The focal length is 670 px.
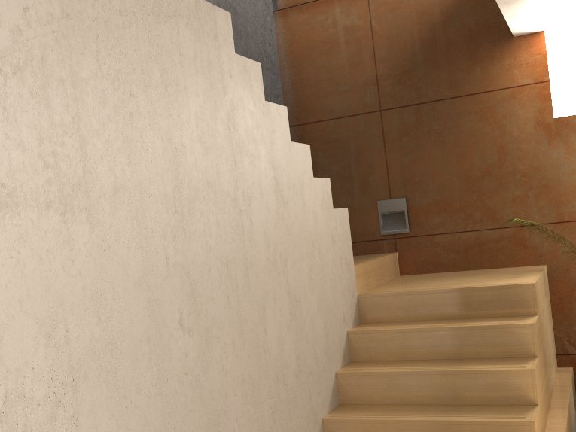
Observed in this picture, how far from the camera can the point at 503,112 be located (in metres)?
4.67

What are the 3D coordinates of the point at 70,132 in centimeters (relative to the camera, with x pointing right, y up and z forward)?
(-64, 25, 200)

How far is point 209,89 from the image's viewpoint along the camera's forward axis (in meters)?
2.76

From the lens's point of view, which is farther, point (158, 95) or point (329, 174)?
point (329, 174)

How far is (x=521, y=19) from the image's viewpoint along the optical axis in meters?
4.19

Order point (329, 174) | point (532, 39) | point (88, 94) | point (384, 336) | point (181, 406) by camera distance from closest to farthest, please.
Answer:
point (88, 94), point (181, 406), point (384, 336), point (532, 39), point (329, 174)

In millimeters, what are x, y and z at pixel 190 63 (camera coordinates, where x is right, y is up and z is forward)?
(-380, 598, 2649)

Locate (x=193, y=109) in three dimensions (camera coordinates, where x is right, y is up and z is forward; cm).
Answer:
(-37, 41, 263)

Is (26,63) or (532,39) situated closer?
(26,63)

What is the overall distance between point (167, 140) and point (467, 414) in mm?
1960

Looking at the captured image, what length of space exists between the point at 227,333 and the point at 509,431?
1.41m

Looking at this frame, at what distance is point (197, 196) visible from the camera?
2.58m

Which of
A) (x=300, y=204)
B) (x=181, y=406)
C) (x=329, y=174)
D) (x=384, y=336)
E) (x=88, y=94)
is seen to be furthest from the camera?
(x=329, y=174)

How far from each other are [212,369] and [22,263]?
985mm

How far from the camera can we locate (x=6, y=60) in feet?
5.95

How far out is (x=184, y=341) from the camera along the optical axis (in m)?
2.40

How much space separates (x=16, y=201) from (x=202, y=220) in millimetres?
902

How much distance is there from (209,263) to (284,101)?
2.99 metres

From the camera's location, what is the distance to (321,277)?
3.61 metres

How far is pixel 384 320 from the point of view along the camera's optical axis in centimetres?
405

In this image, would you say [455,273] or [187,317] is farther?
[455,273]

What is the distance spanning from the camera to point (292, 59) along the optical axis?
5331 mm

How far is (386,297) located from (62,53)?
2.58m
